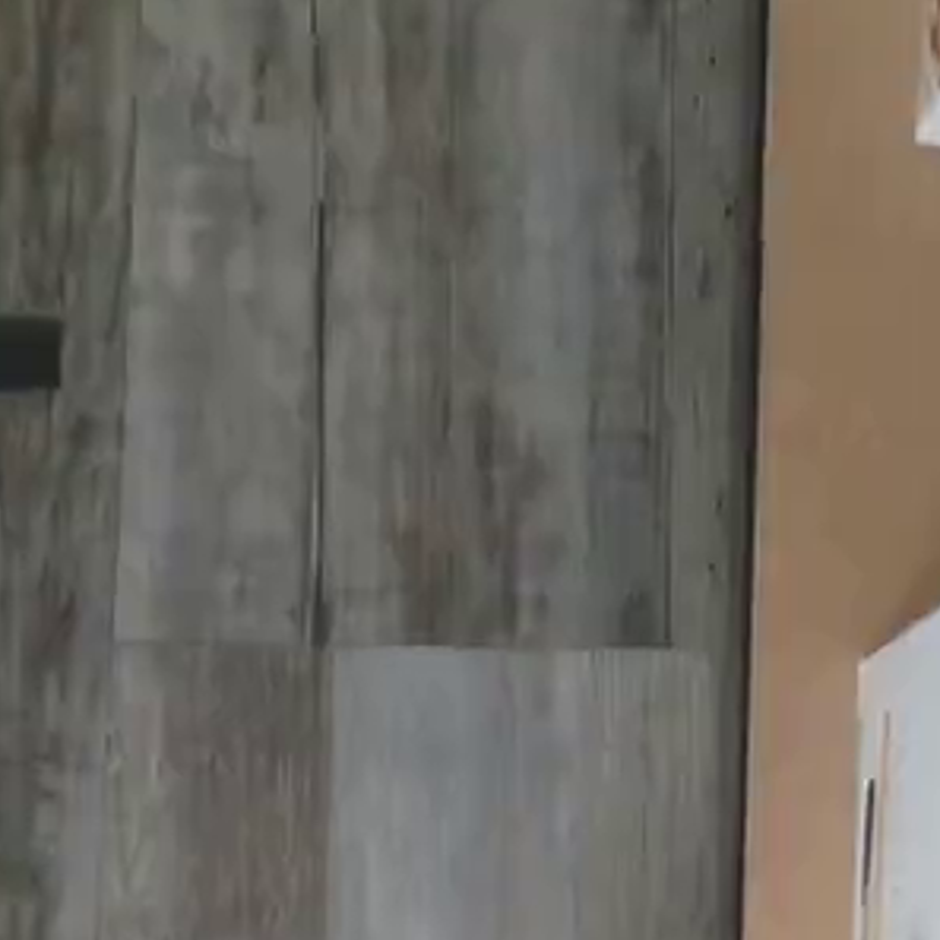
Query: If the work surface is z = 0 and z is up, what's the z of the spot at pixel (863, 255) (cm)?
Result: 0.0
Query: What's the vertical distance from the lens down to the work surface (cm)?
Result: 38.9
